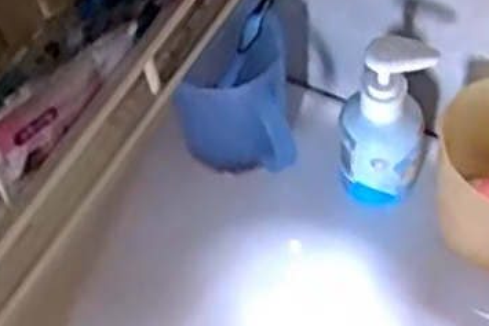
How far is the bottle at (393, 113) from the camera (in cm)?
58.3
